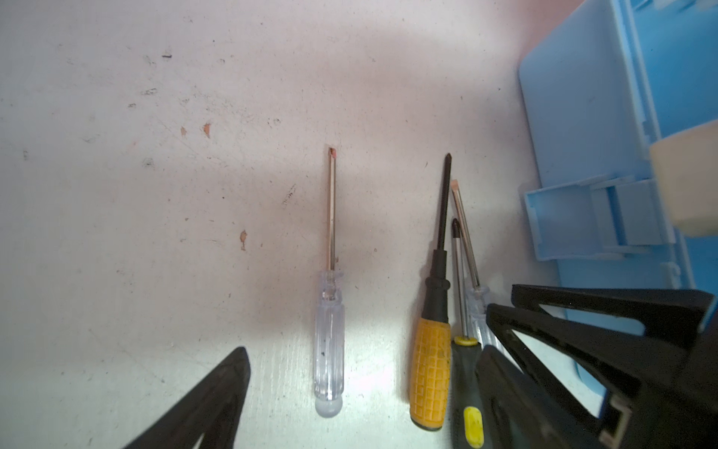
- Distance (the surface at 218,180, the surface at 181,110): 4 cm.
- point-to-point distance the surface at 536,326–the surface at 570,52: 16 cm.
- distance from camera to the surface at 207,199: 14 cm.
